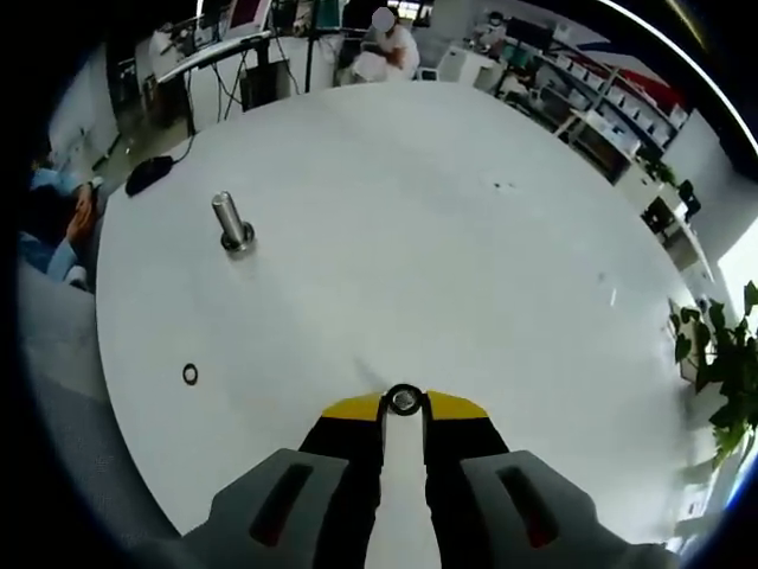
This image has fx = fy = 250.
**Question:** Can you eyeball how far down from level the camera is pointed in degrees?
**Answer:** ~60°

